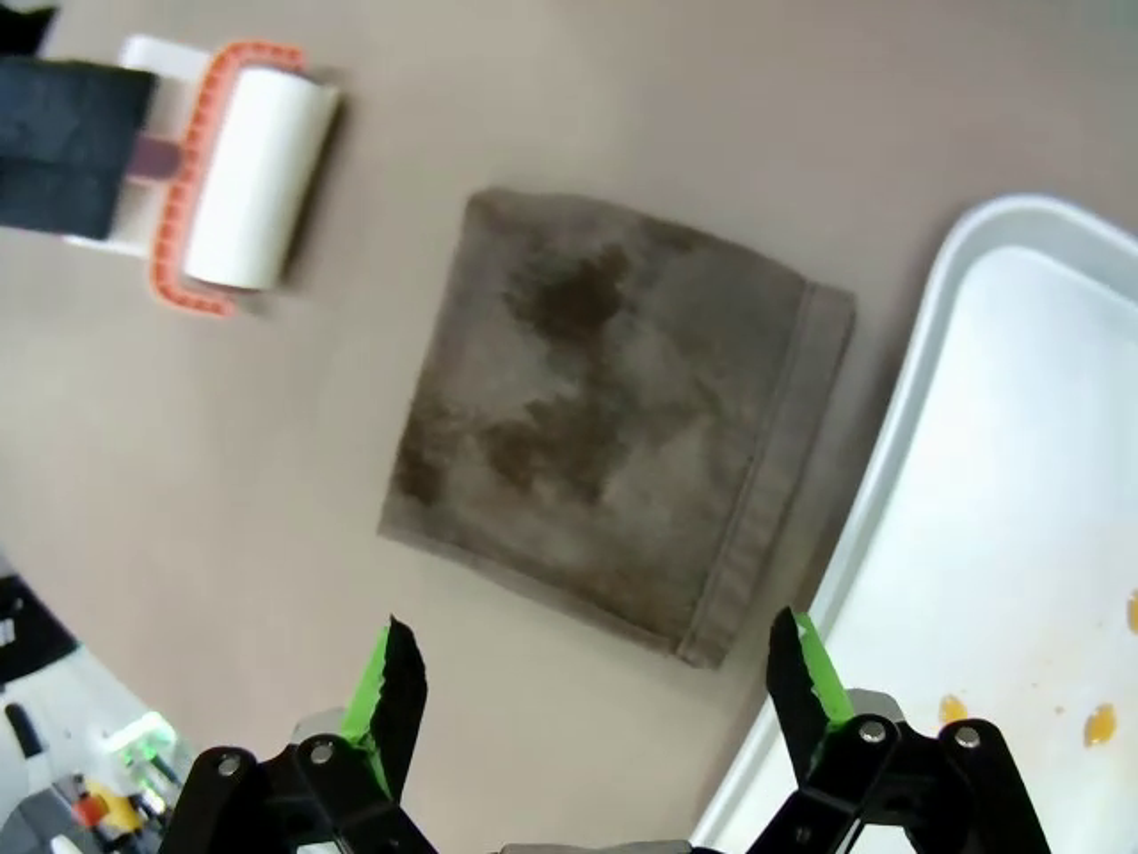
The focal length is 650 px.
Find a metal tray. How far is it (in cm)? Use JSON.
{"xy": [996, 532], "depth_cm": 22.0}
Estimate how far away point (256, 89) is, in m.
0.241
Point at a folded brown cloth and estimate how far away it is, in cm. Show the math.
Location: (605, 418)
Edges: (541, 596), (677, 224)
Size in pixels = √((677 - 541)² + (596 - 224)²) = 396 px
True size ≈ 16.2 cm
Depth = focal length · true size / size in pixels = 650 · 16.2 / 396 = 26.6 cm
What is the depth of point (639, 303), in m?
0.249
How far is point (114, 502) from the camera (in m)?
0.374
